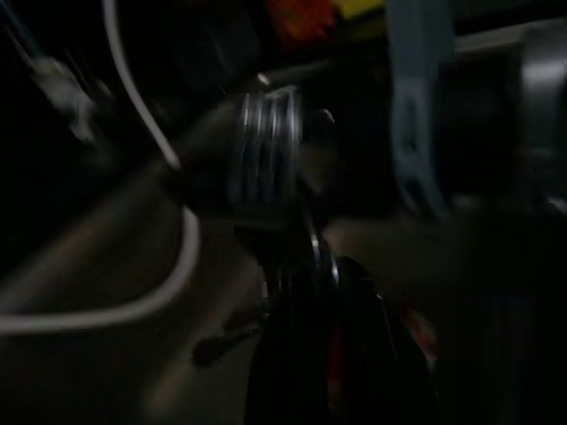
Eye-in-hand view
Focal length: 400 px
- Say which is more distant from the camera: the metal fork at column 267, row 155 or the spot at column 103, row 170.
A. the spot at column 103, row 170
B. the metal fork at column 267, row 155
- A.
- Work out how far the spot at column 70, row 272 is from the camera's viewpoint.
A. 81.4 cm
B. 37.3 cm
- B.
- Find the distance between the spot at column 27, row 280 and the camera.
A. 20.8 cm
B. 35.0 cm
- B.
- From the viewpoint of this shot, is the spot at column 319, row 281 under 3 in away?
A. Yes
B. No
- B.
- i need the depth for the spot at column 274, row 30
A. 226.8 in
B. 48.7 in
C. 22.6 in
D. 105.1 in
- C.
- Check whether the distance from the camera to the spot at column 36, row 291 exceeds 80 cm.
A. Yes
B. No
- B.
